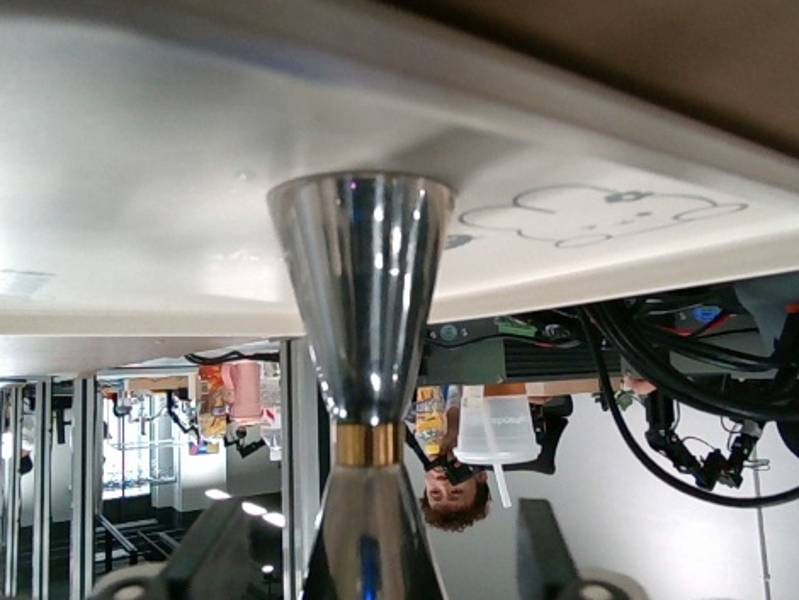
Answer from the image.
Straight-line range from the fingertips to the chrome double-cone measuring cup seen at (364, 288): 0.07 m.
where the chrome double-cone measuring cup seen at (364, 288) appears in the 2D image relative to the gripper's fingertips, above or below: Above.
